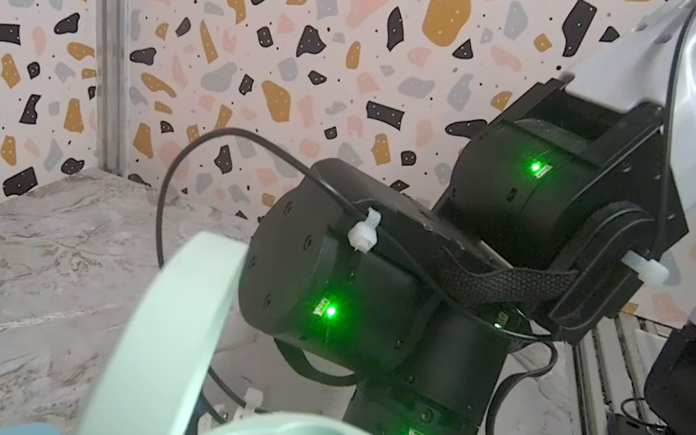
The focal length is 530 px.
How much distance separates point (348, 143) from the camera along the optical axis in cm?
74.6

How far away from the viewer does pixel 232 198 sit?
0.837 m

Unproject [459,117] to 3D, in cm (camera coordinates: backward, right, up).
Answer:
(-69.1, 13.6, 11.8)

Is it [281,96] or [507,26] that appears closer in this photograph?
[507,26]

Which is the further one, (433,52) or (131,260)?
(433,52)

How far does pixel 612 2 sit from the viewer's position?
23.88 inches

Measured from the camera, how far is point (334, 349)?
202mm

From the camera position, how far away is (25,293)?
0.509m

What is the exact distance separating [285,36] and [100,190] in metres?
0.339

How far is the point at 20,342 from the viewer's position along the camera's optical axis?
17.75 inches

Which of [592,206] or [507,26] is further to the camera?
[507,26]

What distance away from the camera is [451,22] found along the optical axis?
658 mm

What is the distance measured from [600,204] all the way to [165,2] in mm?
712

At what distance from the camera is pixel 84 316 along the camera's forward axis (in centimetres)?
50.1

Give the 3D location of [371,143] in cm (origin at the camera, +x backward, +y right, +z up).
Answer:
(-73.6, 2.7, 9.4)

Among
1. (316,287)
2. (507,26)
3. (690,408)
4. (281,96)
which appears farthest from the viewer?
(281,96)

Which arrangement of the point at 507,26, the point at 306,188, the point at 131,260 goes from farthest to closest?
the point at 507,26
the point at 131,260
the point at 306,188

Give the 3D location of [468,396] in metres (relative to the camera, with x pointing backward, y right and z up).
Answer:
(-0.228, 0.047, -0.068)

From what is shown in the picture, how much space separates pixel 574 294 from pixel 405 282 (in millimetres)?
65

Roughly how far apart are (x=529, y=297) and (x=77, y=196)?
2.212ft

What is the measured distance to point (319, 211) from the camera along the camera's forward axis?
205 millimetres

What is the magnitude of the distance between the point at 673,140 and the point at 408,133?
50.6 centimetres

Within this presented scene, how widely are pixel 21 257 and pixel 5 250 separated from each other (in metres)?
0.026
